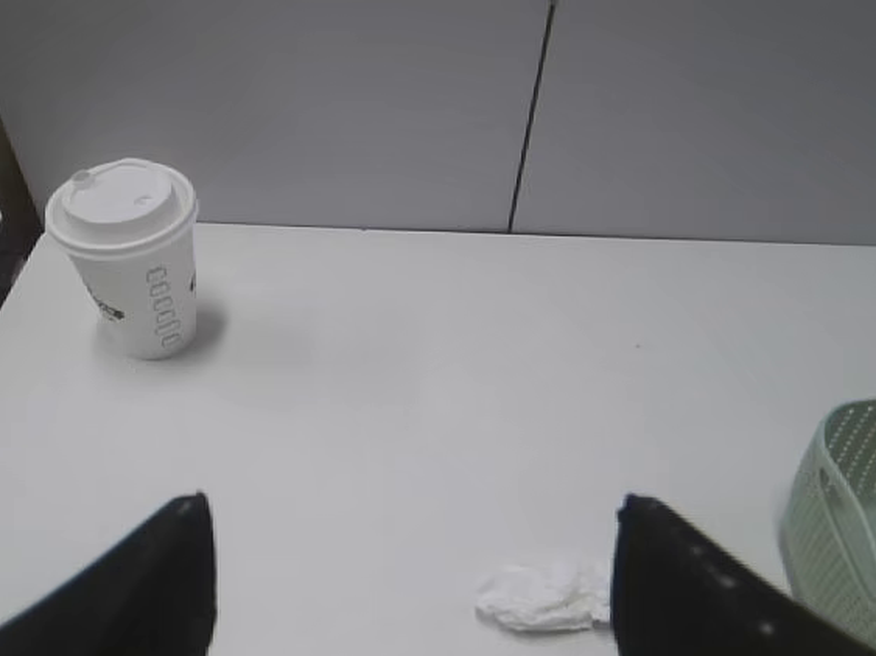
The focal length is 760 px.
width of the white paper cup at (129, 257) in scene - 7 centimetres
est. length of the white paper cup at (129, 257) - 12 centimetres
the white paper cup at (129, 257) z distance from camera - 44 centimetres
